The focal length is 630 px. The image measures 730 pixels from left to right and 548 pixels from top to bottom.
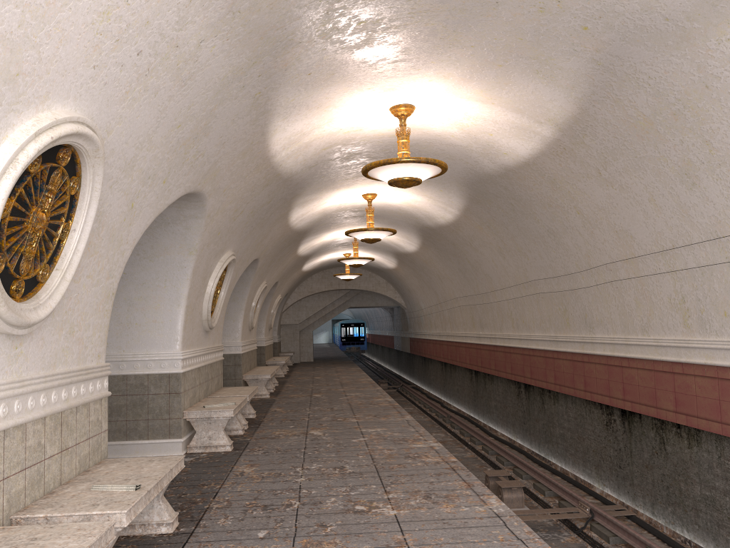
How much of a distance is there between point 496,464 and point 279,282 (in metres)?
9.55

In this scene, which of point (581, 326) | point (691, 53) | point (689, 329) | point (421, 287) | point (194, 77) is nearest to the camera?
point (194, 77)

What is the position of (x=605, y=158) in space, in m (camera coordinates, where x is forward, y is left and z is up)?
(6.78, -2.58, 1.23)

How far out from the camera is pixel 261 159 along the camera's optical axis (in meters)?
7.29

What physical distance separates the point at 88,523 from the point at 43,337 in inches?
47.1

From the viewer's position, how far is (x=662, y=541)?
7012 mm

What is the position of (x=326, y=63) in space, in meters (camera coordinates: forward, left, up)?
(5.69, 0.35, 1.90)

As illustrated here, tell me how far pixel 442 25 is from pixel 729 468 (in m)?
5.07

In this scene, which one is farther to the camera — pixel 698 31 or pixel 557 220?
pixel 557 220

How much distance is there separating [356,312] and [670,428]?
49312mm

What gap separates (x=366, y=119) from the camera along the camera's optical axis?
303 inches

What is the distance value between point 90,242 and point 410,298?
20505mm

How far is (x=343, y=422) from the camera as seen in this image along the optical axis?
383 inches

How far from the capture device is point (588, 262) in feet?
28.4

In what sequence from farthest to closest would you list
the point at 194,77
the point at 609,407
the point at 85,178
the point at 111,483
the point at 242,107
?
the point at 609,407 > the point at 242,107 > the point at 194,77 > the point at 111,483 > the point at 85,178

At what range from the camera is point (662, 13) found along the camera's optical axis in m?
4.54

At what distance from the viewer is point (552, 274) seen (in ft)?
33.0

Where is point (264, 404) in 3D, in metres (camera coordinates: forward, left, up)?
(12.51, 1.98, -2.57)

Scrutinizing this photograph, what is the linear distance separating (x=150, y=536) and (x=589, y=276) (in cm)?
656

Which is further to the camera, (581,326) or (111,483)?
(581,326)

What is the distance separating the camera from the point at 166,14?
3.56m

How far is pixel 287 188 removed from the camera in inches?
371
